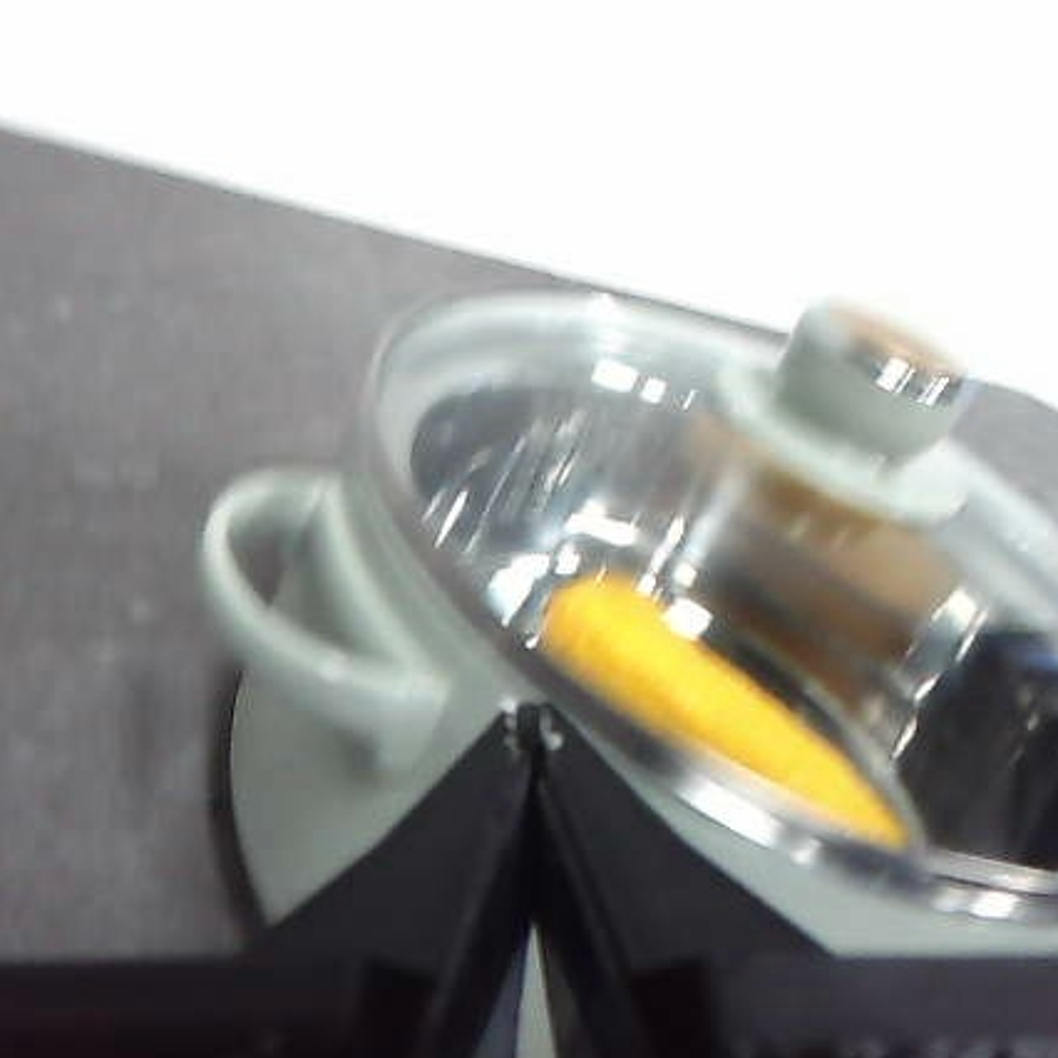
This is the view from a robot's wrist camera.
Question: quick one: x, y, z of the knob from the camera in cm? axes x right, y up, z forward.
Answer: (7.9, 3.0, 26.6)

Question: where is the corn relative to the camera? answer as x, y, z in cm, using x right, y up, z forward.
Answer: (5.3, -5.4, 32.9)

